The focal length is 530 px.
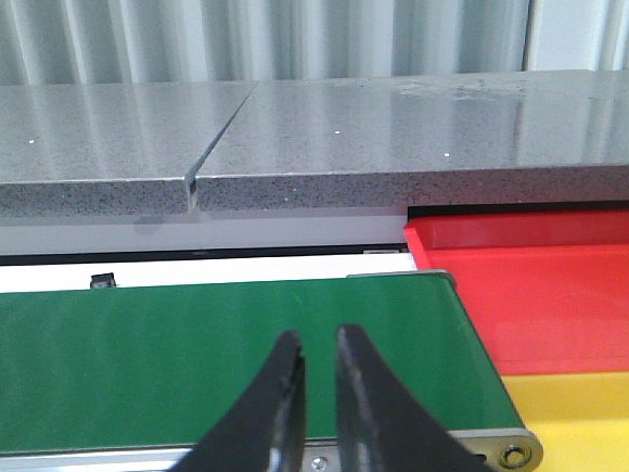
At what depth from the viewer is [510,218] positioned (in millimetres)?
533

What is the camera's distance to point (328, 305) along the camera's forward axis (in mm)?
352

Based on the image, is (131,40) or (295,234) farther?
(131,40)

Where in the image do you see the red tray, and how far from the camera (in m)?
(559, 290), 0.474 m

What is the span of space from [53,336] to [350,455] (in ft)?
0.961

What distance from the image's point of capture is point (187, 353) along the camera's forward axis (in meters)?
0.314

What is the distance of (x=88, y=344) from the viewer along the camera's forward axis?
0.325 meters

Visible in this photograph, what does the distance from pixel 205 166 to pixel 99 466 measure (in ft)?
1.144

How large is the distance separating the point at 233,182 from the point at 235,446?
18.01 inches

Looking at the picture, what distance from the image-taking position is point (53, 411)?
275 mm

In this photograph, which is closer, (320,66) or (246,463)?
(246,463)

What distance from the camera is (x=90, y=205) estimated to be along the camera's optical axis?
20.89 inches

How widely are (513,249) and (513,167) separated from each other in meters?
0.087

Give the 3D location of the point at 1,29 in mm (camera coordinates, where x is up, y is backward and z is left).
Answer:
(378, -983, 573)

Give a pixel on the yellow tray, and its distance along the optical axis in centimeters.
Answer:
[597, 424], 33.2 centimeters

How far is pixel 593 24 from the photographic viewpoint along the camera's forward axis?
931mm

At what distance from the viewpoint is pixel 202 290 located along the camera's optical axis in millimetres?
375

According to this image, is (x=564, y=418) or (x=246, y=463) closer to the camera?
(x=246, y=463)

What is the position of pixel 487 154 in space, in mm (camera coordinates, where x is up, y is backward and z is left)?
(84, -544, -178)
